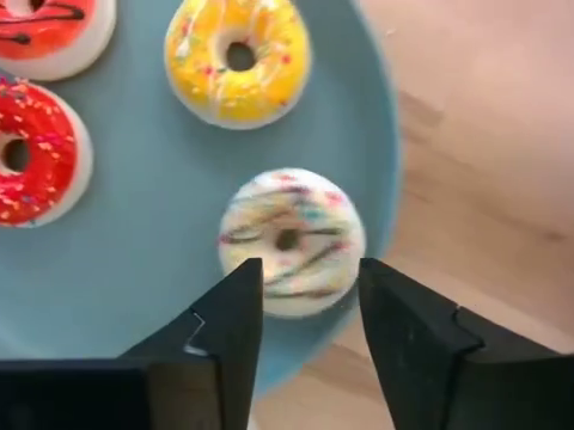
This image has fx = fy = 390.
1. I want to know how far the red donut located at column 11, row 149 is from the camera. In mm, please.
~133mm
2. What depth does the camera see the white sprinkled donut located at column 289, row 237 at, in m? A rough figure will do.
~0.13m
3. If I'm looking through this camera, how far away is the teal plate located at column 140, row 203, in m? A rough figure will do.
~0.15m
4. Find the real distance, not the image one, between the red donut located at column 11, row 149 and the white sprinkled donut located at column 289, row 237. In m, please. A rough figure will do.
~0.10m
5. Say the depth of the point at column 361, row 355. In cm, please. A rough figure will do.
~16cm
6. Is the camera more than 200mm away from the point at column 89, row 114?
nope
